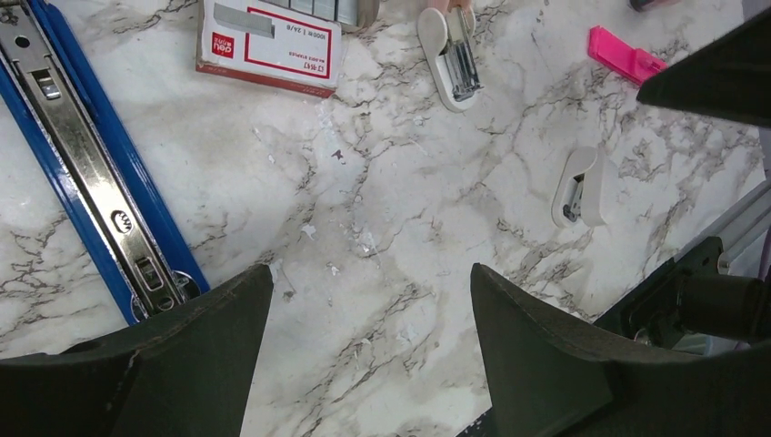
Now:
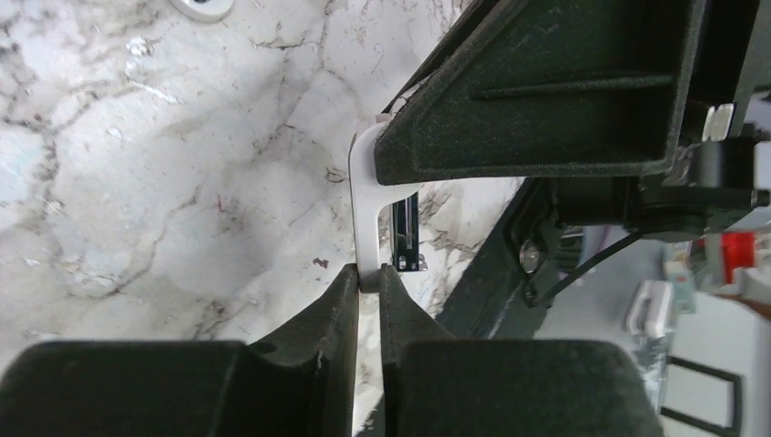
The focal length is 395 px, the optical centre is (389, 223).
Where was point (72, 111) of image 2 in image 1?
[380, 149]
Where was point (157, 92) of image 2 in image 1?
[420, 147]
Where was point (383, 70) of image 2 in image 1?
[552, 159]
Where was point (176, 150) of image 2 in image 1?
[420, 183]
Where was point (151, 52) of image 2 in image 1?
[423, 124]
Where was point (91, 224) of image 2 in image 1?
[370, 213]
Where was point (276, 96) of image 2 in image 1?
[480, 163]
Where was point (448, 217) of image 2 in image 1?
[576, 283]
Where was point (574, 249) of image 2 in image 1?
[691, 358]
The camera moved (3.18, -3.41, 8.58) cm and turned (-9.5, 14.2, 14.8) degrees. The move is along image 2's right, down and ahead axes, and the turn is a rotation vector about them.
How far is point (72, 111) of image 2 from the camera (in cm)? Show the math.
Same point in image 1: (380, 149)
Lens distortion: small
Corrected for the turn = (380, 149) rotated by (9.5, -14.2, -14.8) degrees = (248, 92)
Shift in x = 248 - 72 = 176 px
Pixels from centre = 248 - 389 = -141 px
Depth = (focal length * move right - pixels from centre * move ahead) / shift = (395 * 3.18 - (-141) * 8.58) / 176 = (1256.1 - (-1209.78)) / 176 = 2465.88 / 176 = 14.0 cm
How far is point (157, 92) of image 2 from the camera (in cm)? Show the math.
Same point in image 1: (420, 147)
Lens distortion: small
Corrected for the turn = (420, 147) rotated by (9.5, -14.2, -14.8) degrees = (290, 82)
Shift in x = 290 - 157 = 133 px
Pixels from centre = 290 - 389 = -99 px
Depth = (focal length * move right - pixels from centre * move ahead) / shift = (395 * 3.18 - (-99) * 8.58) / 133 = (1256.1 - (-849.42)) / 133 = 2105.52 / 133 = 15.8 cm
